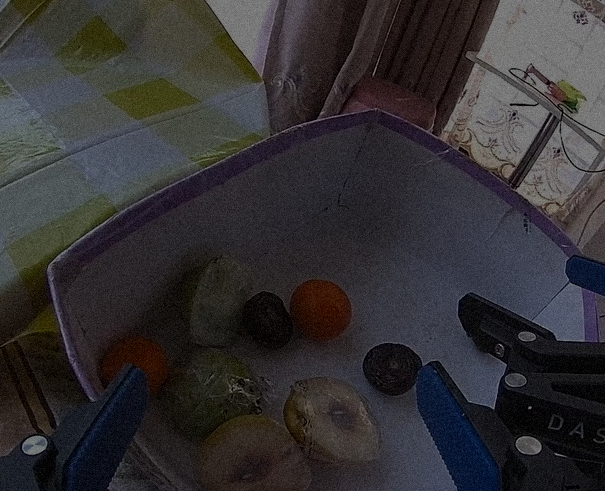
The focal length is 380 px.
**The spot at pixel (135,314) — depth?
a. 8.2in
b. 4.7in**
a

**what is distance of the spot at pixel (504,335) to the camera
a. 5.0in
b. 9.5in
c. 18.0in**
a

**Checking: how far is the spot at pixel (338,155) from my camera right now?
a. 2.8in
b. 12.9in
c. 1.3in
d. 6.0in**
b

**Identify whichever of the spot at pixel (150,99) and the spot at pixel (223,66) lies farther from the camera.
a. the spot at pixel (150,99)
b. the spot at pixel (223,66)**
b

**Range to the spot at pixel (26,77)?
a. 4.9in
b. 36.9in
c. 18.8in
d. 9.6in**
d

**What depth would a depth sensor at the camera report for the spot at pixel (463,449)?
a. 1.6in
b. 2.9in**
b

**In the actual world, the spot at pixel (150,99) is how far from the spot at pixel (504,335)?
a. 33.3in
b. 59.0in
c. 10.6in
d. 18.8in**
c

